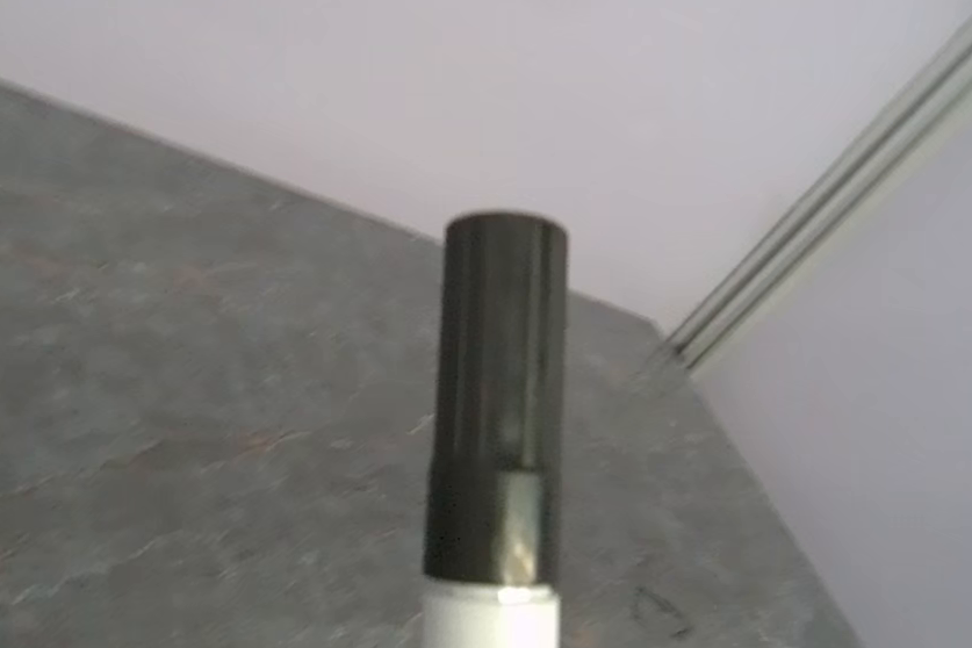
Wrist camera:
real length of the black cap located at (499,374): 3 centimetres.
distance from camera to the black cap located at (499,374): 8 centimetres.
